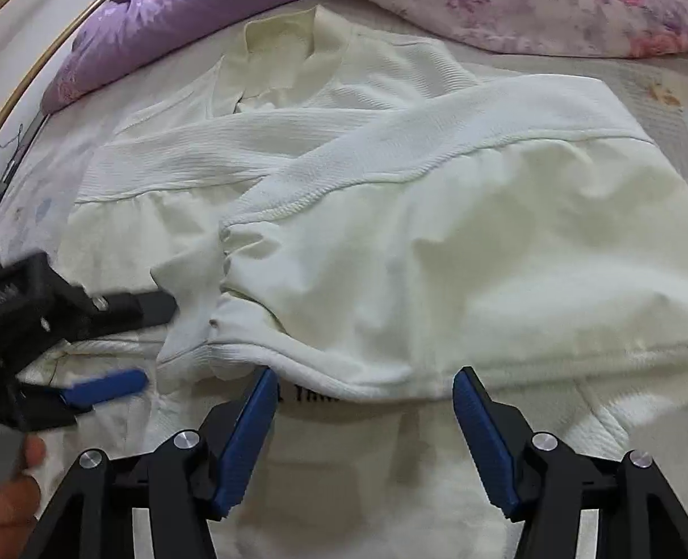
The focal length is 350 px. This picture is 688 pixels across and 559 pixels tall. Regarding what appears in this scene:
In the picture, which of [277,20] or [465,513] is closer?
[465,513]

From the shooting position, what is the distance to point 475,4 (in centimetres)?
22.4

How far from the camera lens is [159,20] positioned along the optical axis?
0.425 m

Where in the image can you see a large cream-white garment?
(418,267)

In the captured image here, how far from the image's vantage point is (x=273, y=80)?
0.281 meters

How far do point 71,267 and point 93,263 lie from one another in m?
0.051

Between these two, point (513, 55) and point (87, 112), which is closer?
point (513, 55)

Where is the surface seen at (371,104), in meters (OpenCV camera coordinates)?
(0.019, -0.128, 0.234)

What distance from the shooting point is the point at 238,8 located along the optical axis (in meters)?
0.397

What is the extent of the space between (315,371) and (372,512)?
4.08 inches

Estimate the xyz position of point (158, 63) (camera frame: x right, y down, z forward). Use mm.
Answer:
(-343, -391, 481)

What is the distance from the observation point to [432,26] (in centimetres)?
25.7

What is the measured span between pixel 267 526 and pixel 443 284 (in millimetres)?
187

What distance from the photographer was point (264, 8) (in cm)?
39.5

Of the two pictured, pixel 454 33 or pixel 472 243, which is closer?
pixel 472 243

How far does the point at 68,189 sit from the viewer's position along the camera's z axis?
1.419ft

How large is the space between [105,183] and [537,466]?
18.12 inches

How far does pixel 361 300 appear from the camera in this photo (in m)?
0.156
